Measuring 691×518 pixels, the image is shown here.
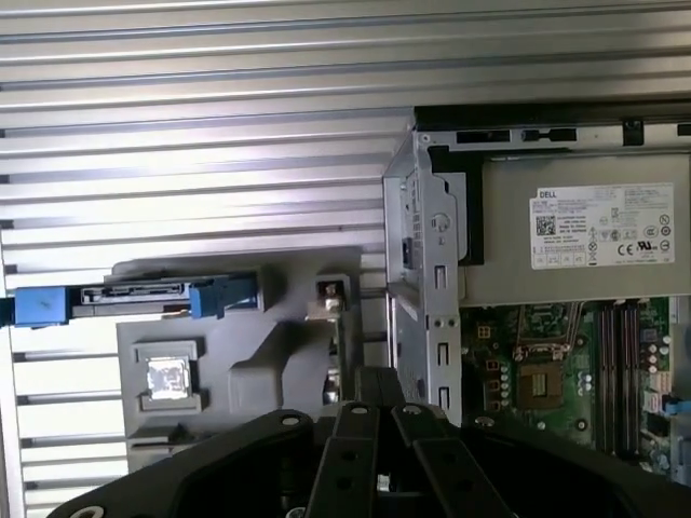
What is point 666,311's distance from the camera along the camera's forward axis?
37.2 centimetres

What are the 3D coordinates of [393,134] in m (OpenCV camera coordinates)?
(0.041, -0.114, 0.375)

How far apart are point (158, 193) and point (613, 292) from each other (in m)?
0.352

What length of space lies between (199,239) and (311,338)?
0.435 ft

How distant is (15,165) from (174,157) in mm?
141

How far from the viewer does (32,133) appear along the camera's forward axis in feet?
1.221

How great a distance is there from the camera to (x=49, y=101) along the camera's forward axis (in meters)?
0.371

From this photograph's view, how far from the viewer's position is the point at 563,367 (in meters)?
0.370

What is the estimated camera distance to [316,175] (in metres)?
0.376

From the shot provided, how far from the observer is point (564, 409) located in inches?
14.72

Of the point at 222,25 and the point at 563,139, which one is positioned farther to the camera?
the point at 222,25

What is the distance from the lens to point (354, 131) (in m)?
0.374

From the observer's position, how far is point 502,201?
222 millimetres

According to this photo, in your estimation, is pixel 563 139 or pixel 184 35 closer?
pixel 563 139

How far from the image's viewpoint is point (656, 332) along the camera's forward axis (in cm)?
36.7

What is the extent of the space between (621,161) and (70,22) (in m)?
0.440

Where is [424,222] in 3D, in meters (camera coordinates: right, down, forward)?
(0.038, -0.020, 0.208)

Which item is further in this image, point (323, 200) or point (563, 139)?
point (323, 200)

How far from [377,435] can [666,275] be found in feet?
0.687

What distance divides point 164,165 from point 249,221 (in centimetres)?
9.0

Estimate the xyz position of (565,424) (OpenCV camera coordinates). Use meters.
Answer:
(0.194, 0.142, 0.374)
